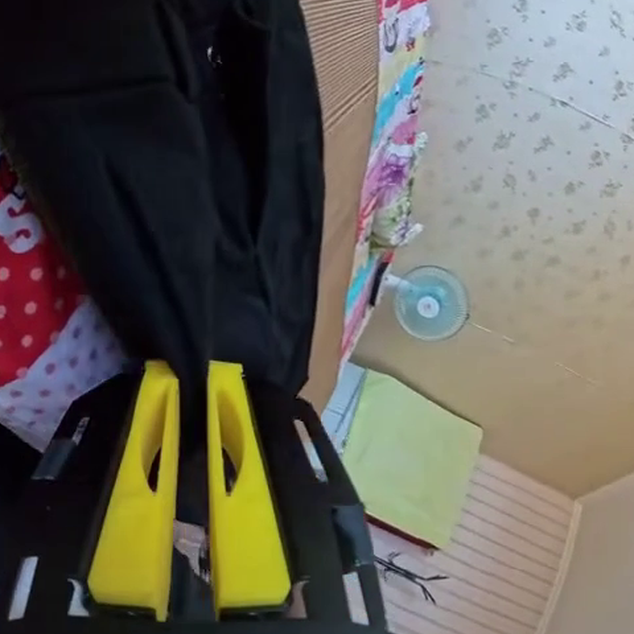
> Which is at less depth: pixel column 41, row 285 or pixel column 502, row 486? Reply in plain English.
Pixel column 41, row 285, I think.
> Judge whether pixel column 391, row 522 lies more than 89 centimetres away from the camera. Return a boolean.
True
> Along the viewing direction, how far away is pixel column 400, row 527? Reply in plain English.
Maybe 211 centimetres.
> Which of the two, pixel column 68, row 377 or pixel column 415, row 610, is further from the camera? Reply in plain English.
Pixel column 415, row 610 is the more distant one.
> What's the distance to pixel column 465, row 353 from the camera position? Reply in plain English.
Looks like 215 centimetres.
